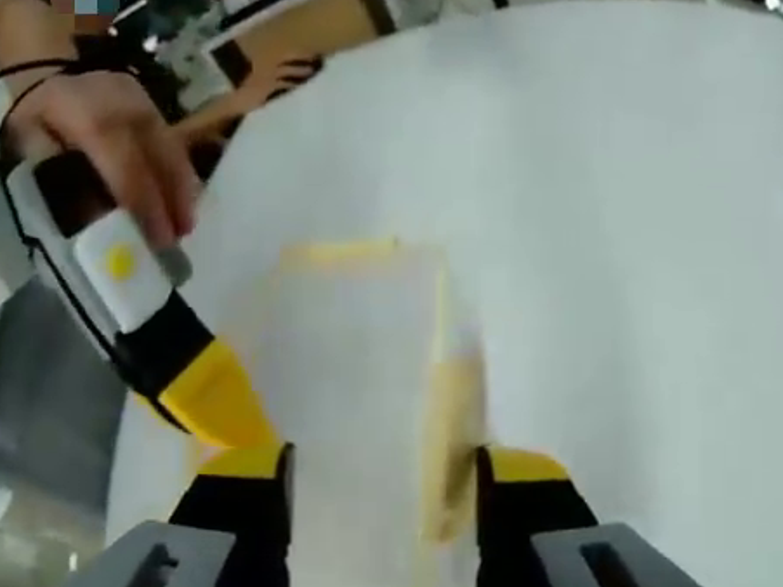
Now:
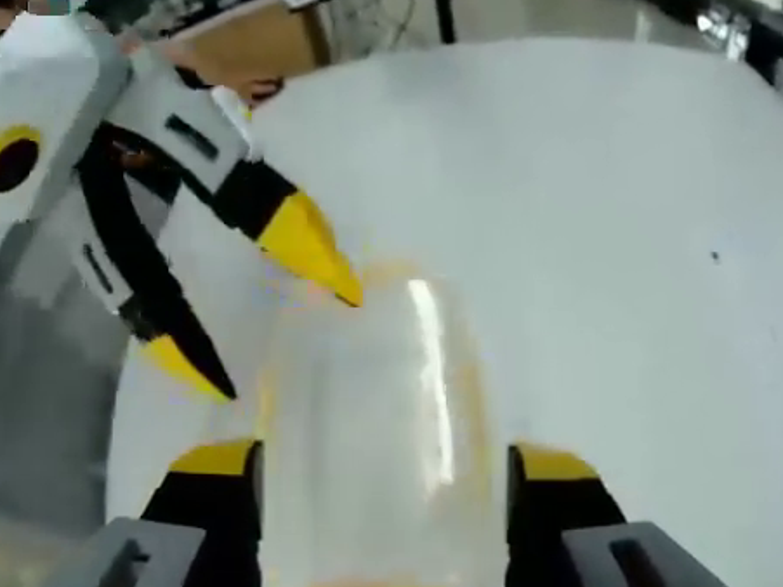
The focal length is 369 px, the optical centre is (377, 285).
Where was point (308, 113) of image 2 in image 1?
[347, 90]
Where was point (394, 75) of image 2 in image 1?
[439, 45]
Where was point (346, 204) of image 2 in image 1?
[372, 182]
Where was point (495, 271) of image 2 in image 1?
[534, 261]
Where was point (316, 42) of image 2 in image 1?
[380, 24]
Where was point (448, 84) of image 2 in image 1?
[495, 49]
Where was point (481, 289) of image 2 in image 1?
[515, 282]
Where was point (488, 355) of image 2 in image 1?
[514, 367]
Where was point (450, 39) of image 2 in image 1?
[506, 9]
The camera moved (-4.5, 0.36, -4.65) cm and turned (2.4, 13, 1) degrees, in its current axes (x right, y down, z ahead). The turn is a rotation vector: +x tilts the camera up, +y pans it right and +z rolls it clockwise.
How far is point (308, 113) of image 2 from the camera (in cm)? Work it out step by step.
In image 1: (347, 90)
Lens distortion: too large to triangulate
Depth by eye: about 47.3 cm
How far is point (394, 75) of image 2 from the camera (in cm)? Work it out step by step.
In image 1: (439, 45)
Lens distortion: too large to triangulate
Depth by eye: about 48.7 cm
